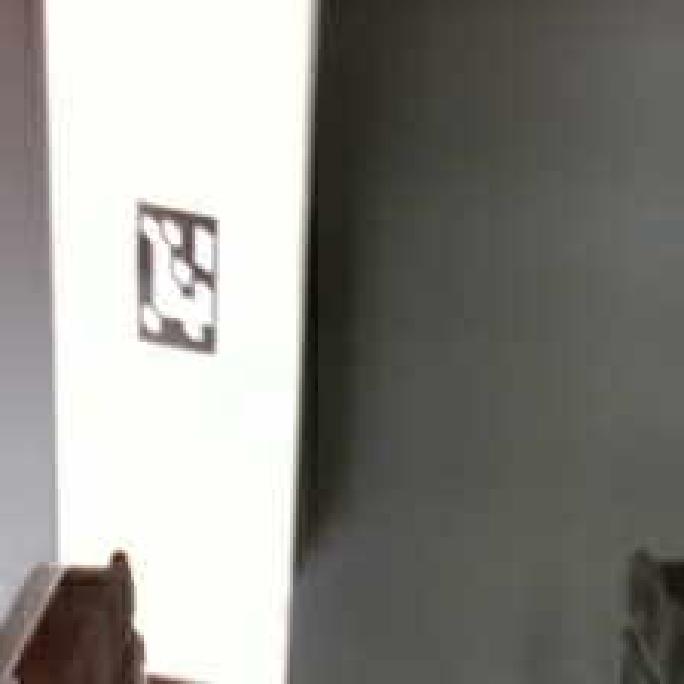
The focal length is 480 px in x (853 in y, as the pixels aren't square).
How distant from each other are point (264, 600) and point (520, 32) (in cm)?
11.5

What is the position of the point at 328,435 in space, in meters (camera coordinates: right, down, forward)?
(-0.006, 0.018, 0.158)

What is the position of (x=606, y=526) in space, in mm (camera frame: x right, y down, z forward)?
(87, 36, 163)

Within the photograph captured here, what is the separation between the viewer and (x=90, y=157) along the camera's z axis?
0.350 ft

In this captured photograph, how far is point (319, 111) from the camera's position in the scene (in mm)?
143

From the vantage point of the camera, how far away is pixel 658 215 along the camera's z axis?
0.491ft

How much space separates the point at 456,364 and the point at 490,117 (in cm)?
4.4

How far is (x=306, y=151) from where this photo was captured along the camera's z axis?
0.110 m

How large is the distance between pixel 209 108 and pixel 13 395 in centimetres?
9.5

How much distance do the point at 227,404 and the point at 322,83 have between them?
61mm

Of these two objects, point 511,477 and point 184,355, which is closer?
point 184,355

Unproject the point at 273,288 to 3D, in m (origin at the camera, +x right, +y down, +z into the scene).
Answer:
(-0.017, -0.006, 0.112)

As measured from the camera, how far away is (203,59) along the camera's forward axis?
0.105 m

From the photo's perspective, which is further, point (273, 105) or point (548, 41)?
point (548, 41)

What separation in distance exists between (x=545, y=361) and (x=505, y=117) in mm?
46

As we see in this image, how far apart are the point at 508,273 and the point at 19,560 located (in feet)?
0.548

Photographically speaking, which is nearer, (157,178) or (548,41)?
(157,178)

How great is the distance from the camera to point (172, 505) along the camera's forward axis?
0.391ft

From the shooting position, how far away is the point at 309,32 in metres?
0.106

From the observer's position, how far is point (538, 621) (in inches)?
6.57

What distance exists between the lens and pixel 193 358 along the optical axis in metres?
0.114
